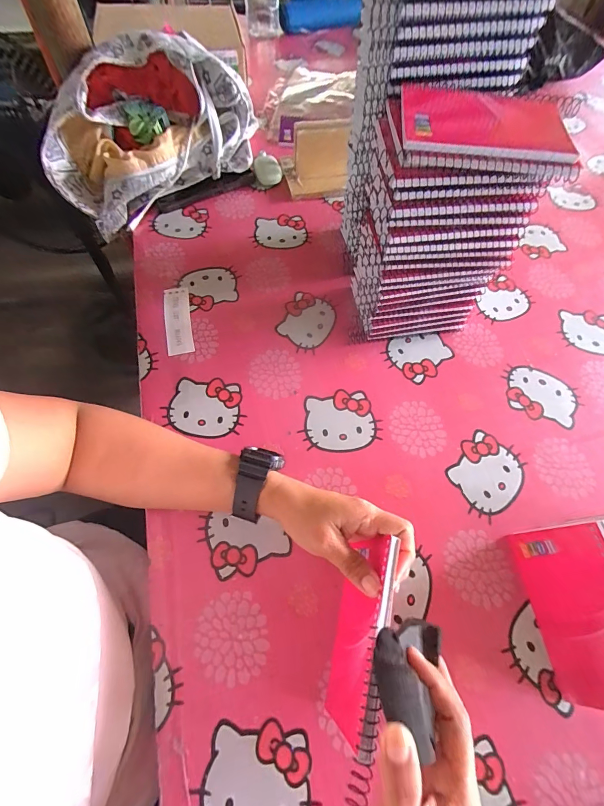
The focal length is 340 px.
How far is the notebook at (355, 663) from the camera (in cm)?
26.4
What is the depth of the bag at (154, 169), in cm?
49.9
